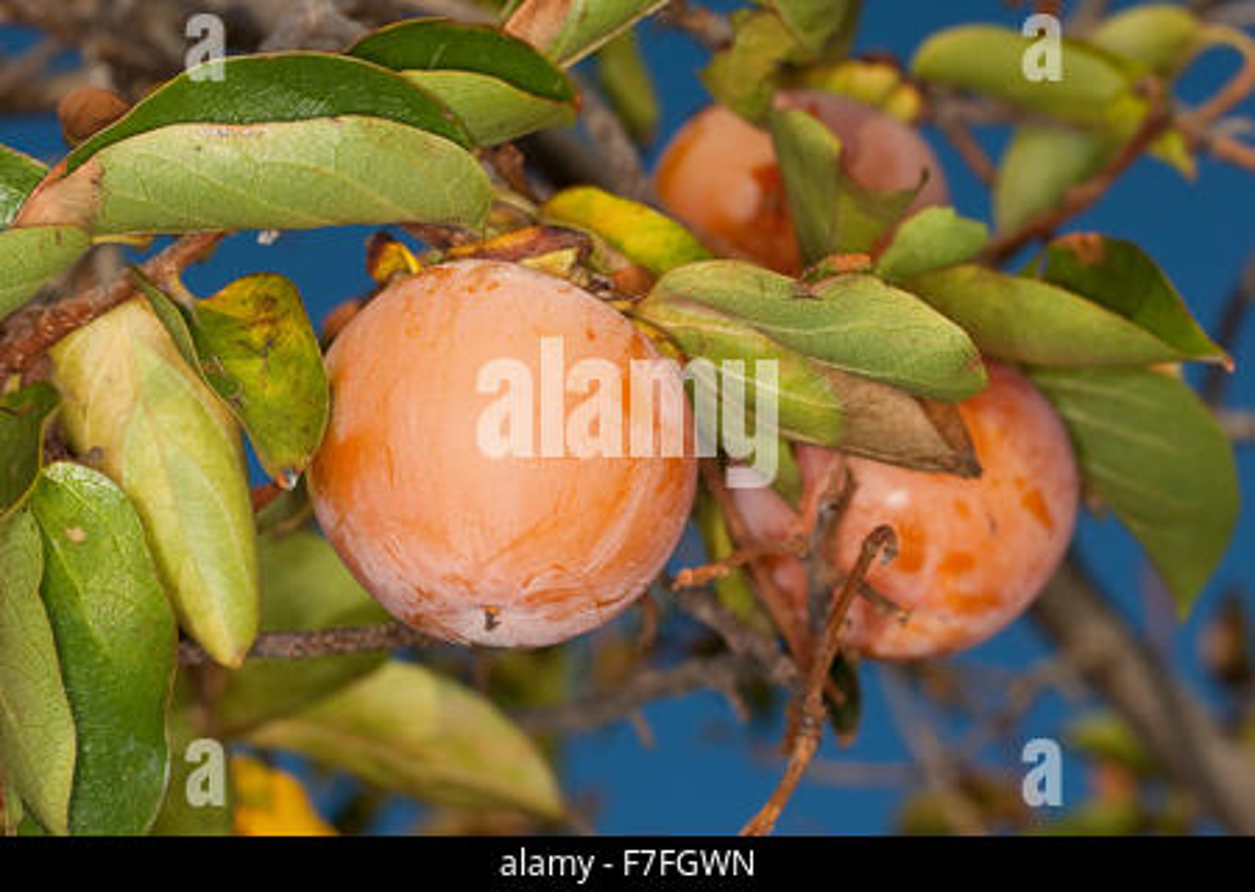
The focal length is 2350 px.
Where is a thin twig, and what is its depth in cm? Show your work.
Position in the image: (815, 687)
Endpoints: (762, 834), (877, 528)
Span in the image = √((877 - 762)² + (834 - 528)²) = 327 px
Real span ≈ 6.5 cm
Distance from the camera = focal length · real span / span in the image = 2350 · 6.5 / 327 = 46.7 cm
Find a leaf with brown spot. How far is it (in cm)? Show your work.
Position in the image: (257, 363)
Endpoints: (138, 271), (313, 452)
Span in the image = √((313 - 138)² + (452 - 271)²) = 252 px
Real span ≈ 4.4 cm
Distance from the camera = focal length · real span / span in the image = 2350 · 4.4 / 252 = 41.0 cm
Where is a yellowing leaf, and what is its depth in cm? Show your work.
Position in the image: (271, 179)
Endpoints: (26, 207), (483, 174)
Span in the image = √((483 - 26)² + (207 - 174)²) = 458 px
Real span ≈ 7.7 cm
Distance from the camera = focal length · real span / span in the image = 2350 · 7.7 / 458 = 39.5 cm
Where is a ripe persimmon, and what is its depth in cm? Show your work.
Position in the image: (478, 483)
Endpoints: (394, 282), (601, 623)
Span in the image = √((601 - 394)² + (623 - 282)²) = 399 px
Real span ≈ 7.0 cm
Distance from the camera = focal length · real span / span in the image = 2350 · 7.0 / 399 = 41.2 cm
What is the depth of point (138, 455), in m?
0.424
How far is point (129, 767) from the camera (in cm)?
42.4
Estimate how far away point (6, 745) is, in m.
0.423
